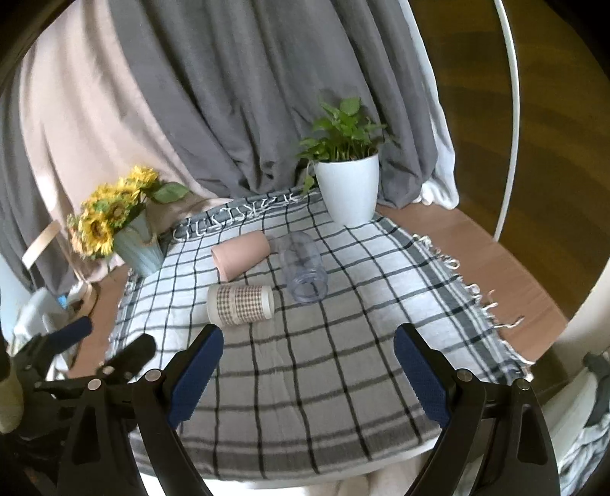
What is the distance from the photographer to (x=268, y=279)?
433mm

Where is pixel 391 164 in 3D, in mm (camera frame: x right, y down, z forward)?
(205, -237, 512)

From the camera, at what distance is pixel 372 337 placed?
0.30m

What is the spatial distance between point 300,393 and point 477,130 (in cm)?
56.6

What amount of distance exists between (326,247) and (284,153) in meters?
0.26

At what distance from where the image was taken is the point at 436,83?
14.37 inches

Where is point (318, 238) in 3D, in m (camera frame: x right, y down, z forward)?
(0.023, -0.050, 0.501)

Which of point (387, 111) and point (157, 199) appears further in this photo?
point (157, 199)

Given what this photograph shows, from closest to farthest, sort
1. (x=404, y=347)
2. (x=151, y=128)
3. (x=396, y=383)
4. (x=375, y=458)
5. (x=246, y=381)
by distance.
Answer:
(x=404, y=347) < (x=375, y=458) < (x=396, y=383) < (x=246, y=381) < (x=151, y=128)

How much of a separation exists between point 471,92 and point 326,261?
47.4 cm

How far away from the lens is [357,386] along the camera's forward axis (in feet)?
0.83

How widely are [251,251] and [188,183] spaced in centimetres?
36.2

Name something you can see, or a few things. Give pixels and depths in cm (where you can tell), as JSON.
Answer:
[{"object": "pale blue vase", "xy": [139, 246], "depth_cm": 47.6}, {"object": "clear plastic cup", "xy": [304, 272]}, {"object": "brown houndstooth band", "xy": [240, 305]}, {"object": "checked cloth", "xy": [343, 382], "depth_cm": 26.2}, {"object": "pink cup", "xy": [241, 255], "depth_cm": 42.8}, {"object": "white pot", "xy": [349, 187], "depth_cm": 44.6}]

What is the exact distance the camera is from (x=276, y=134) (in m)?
0.49

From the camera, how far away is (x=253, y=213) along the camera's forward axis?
62.0cm

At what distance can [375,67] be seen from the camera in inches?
13.59

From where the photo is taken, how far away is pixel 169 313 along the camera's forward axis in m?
0.40

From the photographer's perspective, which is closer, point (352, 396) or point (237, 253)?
point (352, 396)
